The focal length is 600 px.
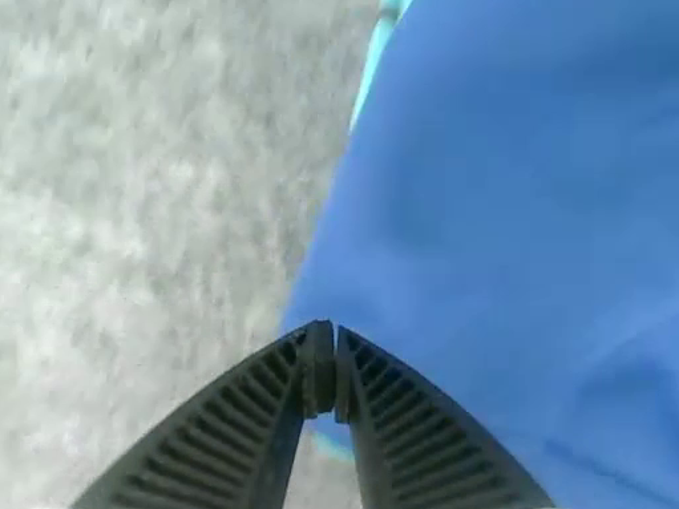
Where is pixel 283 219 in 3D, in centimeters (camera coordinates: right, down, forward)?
(-1.9, -1.2, 20.4)

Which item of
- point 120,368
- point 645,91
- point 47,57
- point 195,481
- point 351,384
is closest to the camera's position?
point 195,481

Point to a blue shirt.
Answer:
[573, 190]

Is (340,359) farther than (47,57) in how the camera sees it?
No

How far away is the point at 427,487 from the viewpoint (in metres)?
0.09

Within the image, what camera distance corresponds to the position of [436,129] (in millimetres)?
170

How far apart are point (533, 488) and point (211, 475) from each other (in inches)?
1.83

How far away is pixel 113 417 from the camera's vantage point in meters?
0.23

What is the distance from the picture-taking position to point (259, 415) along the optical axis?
0.339 ft

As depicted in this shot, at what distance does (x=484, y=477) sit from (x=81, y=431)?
18.4 centimetres

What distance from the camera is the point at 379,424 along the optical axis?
0.10 metres

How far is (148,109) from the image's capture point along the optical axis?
0.633 ft

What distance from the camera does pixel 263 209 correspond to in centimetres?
20.3

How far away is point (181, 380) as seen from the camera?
0.22m

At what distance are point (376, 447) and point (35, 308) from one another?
16.2cm

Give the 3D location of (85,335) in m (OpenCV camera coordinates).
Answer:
(-0.089, 0.028, 0.217)

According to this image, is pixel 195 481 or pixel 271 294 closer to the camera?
pixel 195 481
